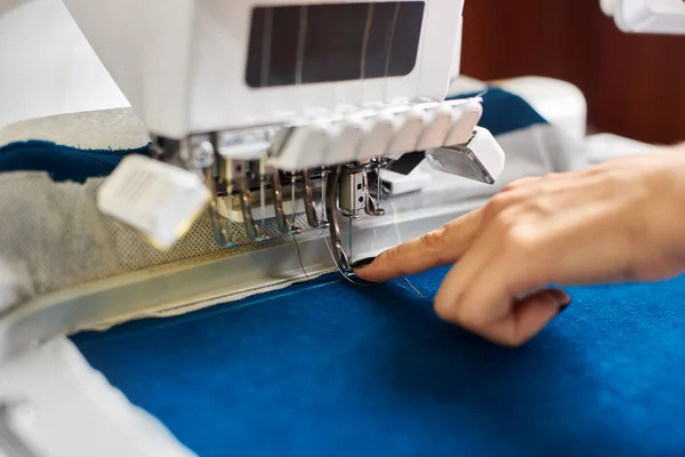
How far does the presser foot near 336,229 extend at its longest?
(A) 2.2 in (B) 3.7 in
A
